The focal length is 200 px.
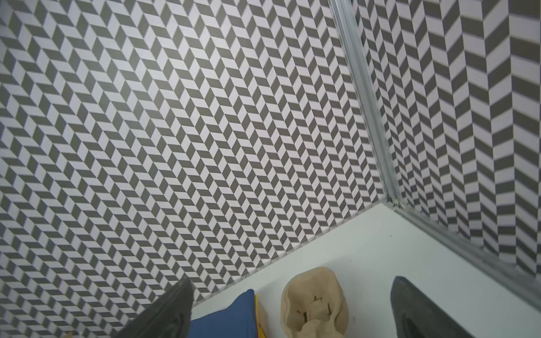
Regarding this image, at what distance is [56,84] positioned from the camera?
42.7 cm

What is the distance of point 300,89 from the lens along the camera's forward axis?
19.25 inches

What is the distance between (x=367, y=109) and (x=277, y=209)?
0.336 meters

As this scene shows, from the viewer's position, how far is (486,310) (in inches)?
9.81

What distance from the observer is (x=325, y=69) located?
0.486 meters

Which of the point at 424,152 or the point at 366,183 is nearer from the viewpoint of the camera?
the point at 424,152

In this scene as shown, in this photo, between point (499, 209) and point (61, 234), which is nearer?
point (499, 209)

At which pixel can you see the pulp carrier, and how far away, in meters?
[314,304], 0.333 meters

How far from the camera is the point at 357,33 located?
43.3 centimetres

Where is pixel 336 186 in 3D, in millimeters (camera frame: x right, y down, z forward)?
(191, 47, 555)

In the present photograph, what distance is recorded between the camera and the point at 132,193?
1.609 feet

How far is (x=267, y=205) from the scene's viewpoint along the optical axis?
54.1cm

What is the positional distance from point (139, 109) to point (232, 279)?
0.477 metres

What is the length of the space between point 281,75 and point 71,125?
1.560 feet

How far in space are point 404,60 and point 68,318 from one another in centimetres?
96.1

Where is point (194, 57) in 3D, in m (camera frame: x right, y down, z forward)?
(-0.167, -0.230, 0.446)

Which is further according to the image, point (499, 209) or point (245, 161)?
point (245, 161)

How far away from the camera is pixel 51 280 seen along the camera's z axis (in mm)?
504
